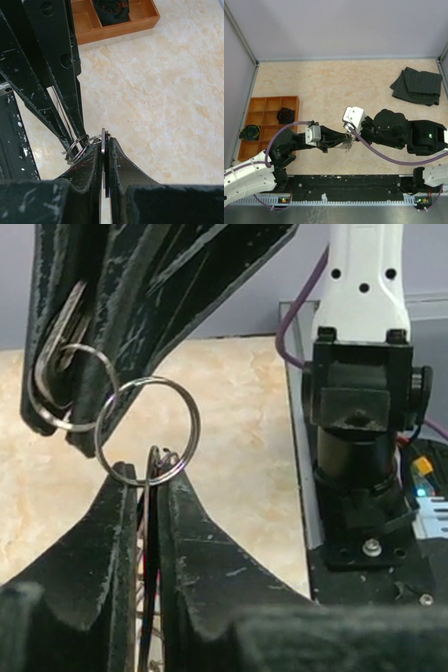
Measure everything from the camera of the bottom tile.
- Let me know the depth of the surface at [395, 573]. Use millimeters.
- 482mm
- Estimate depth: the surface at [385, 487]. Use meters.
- 0.527m
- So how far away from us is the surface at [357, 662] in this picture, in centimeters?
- 3.4cm
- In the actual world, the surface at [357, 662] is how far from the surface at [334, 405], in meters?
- 0.429m
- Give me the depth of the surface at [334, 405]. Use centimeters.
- 45.6cm
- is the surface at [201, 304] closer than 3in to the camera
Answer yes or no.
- No
